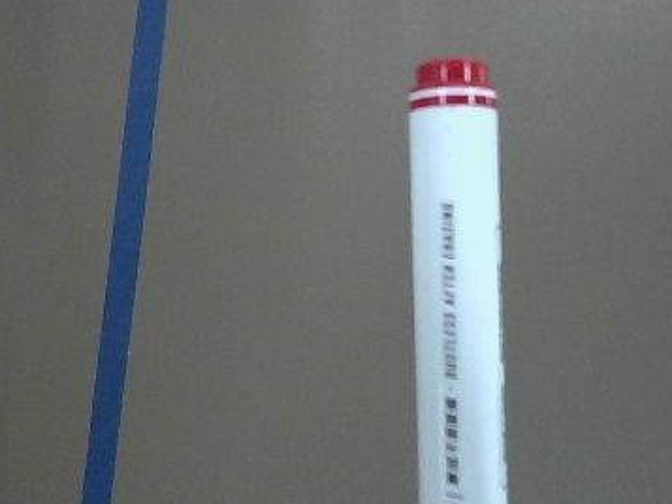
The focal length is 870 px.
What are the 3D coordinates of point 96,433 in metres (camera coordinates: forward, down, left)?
(0.323, 0.064, 0.085)

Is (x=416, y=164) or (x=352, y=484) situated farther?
(x=352, y=484)

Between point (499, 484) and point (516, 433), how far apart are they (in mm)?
220

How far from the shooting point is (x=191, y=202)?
32.2cm

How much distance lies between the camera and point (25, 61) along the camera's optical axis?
0.309m

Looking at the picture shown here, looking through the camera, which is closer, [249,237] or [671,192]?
[249,237]

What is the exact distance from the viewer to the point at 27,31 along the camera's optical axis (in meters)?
0.309

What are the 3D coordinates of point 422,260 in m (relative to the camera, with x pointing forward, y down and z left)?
(0.137, 0.001, -0.014)

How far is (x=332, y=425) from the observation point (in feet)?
1.106

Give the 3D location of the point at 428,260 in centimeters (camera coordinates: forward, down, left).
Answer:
(13.6, 0.1, -1.4)

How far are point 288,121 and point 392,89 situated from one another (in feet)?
0.137

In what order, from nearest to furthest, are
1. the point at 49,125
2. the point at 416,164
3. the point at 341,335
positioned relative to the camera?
the point at 416,164
the point at 49,125
the point at 341,335

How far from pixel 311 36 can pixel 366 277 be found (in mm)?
93

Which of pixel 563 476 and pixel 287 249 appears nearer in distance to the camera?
pixel 287 249

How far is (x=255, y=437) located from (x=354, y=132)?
0.393ft

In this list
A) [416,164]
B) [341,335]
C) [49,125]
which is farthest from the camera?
[341,335]

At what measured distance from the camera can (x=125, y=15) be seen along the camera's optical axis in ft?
1.029

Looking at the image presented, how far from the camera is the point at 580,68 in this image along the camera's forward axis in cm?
34.3

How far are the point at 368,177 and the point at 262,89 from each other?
51 mm

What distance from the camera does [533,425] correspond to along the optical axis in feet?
1.149

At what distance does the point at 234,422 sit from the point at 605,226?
16.5 cm

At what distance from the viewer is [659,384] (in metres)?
0.358

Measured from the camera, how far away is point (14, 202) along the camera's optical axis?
31.2 centimetres
